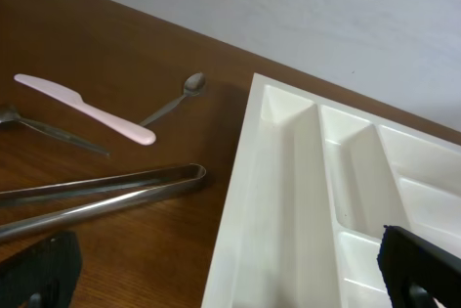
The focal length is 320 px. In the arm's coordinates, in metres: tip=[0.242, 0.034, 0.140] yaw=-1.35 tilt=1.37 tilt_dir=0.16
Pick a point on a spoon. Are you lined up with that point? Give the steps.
Spoon: at (195, 82)
Spot straight below the gripper: below the image
Gap right in the image ≈ -0.009 m
Gap up in the image ≈ 0.356 m
Image right, in the arm's axes = (cos(yaw), sin(yaw)) = (cos(-1.35), sin(-1.35)) = (0.219, -0.976)
Image up, in the arm's axes = (-sin(yaw), cos(yaw)) = (0.976, 0.219)
Move = gap right × image right + gap up × image up = -0.009 × (0.219, -0.976) + 0.356 × (0.976, 0.219) = (0.345, 0.087) m
Target = tip + move = (0.242, 0.034) + (0.345, 0.087) = (0.587, 0.121) m
Distance to move = √(0.345² + 0.087²) = 0.356 m
Lined up (within 0.02 m)? 0.356 ≥ 0.02, so no
